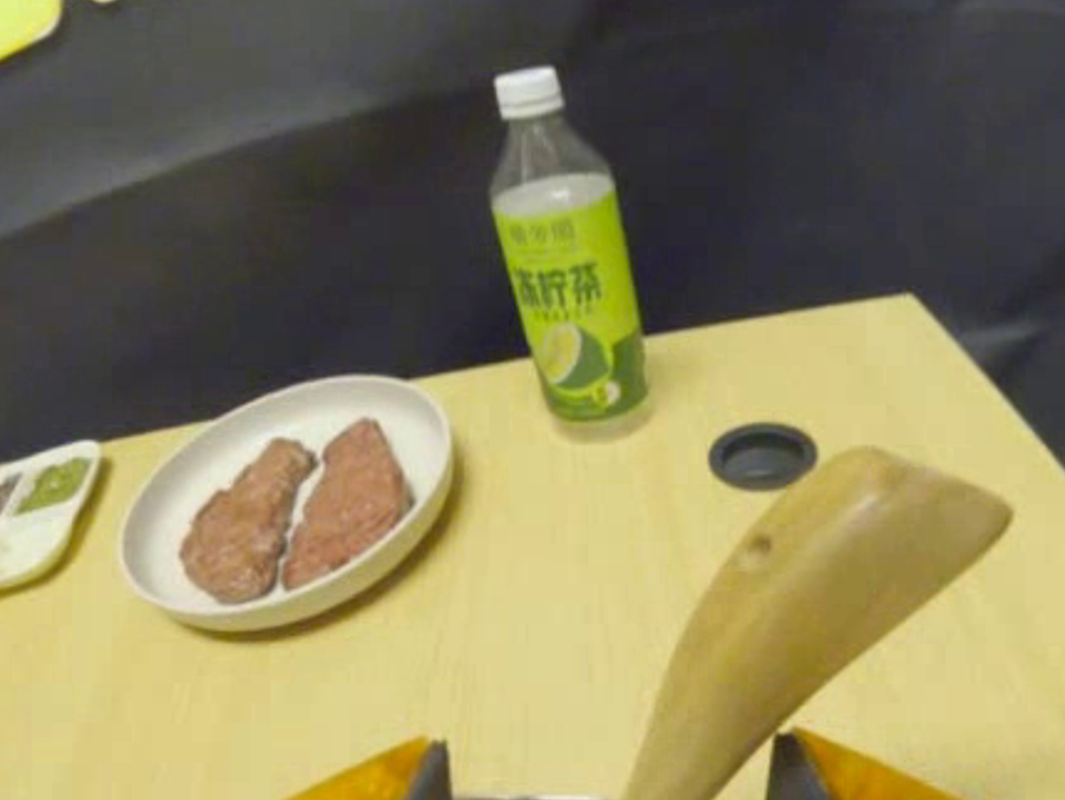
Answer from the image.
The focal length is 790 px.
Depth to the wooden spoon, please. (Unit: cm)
11.2

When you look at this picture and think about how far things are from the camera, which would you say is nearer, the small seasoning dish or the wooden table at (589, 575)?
wooden table

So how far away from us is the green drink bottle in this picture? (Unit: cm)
36.6

